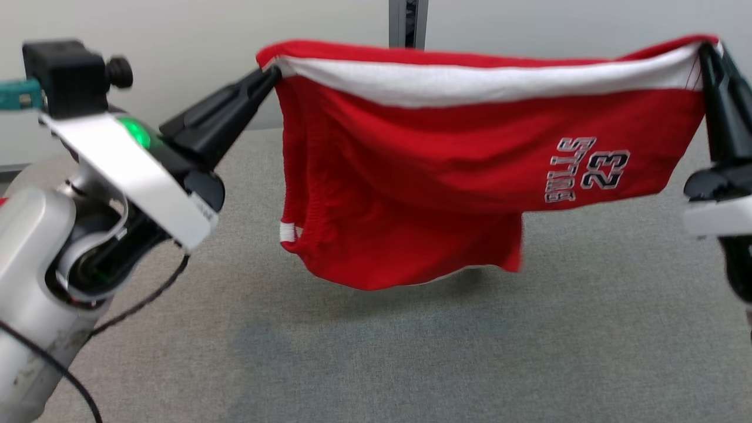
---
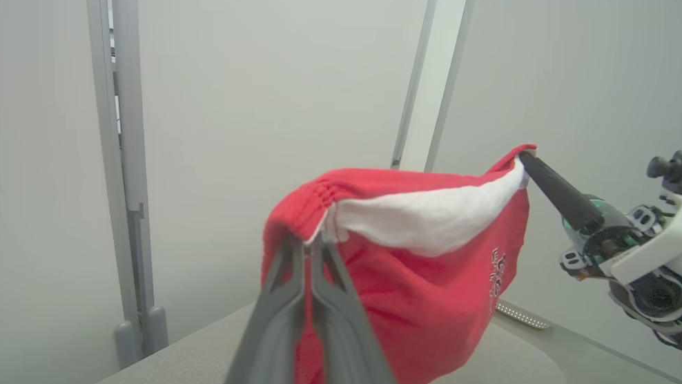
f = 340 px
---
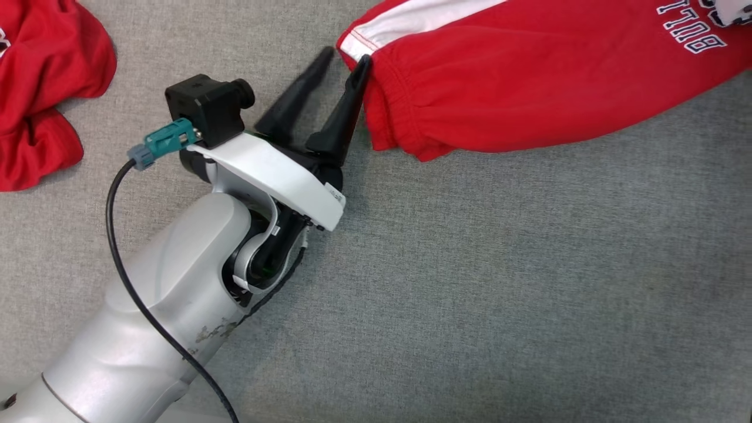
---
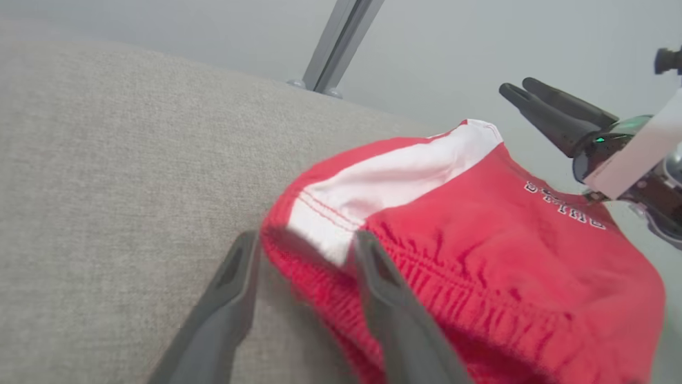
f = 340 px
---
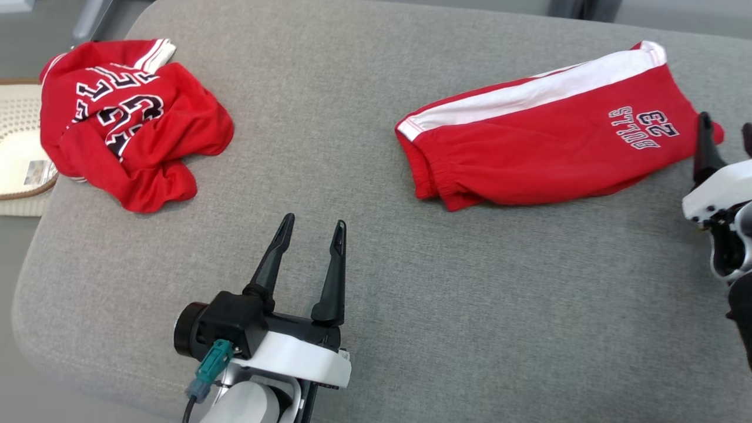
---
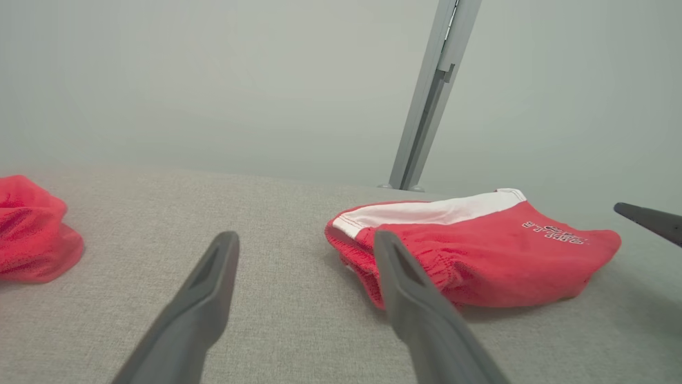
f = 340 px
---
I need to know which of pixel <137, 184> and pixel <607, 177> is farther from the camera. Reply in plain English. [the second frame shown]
Pixel <607, 177> is the more distant one.
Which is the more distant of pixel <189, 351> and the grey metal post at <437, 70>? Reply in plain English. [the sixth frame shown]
I think the grey metal post at <437, 70>.
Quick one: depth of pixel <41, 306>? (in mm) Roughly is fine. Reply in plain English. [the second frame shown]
The depth is 517 millimetres.
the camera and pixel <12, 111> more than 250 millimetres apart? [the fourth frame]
no
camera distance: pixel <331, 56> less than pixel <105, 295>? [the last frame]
no
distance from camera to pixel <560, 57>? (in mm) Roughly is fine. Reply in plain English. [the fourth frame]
I'd say 711 millimetres.
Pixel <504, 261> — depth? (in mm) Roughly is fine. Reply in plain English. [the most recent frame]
Its depth is about 236 millimetres.
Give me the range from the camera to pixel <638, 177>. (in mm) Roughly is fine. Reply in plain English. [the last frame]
Pixel <638, 177> sits about 822 millimetres away.
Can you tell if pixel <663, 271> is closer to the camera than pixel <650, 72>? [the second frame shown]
yes
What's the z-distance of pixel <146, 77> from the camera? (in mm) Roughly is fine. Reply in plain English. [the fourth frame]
Approximately 183 millimetres.
